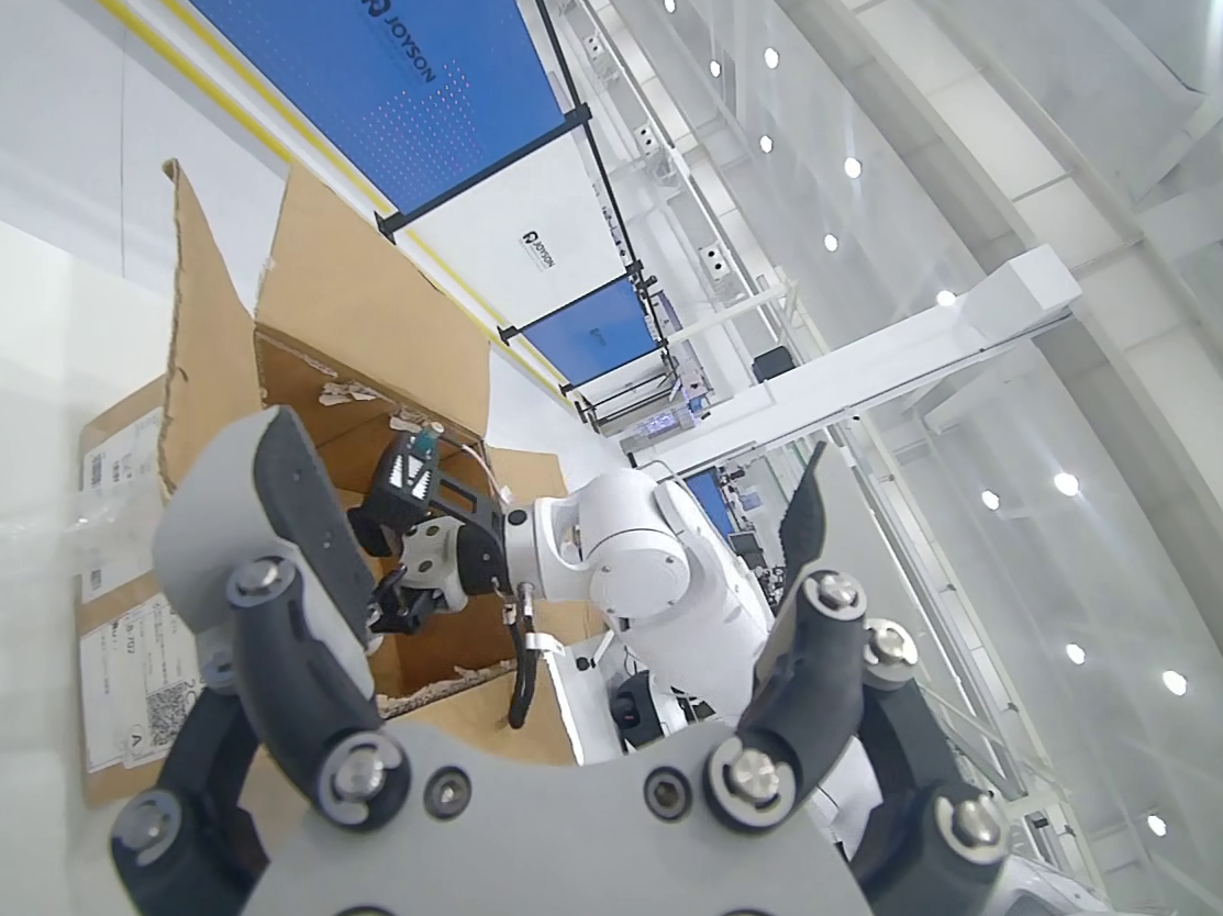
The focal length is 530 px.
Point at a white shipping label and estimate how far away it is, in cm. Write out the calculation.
Position in the image: (139, 671)
Edges: (135, 606), (147, 761)
Size in the image = sqrt((147 - 135)^2 + (761 - 606)^2) = 155 px
Actual size ≈ 8.1 cm
Depth = focal length * actual size / size in the image = 530 * 8.1 / 155 = 27.7 cm
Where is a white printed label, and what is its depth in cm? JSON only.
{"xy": [120, 470], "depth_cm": 31.6}
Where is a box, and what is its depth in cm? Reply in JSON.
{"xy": [349, 337], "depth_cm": 39.2}
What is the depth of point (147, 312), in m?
0.44
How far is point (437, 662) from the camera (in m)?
0.51
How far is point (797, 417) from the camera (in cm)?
648.5
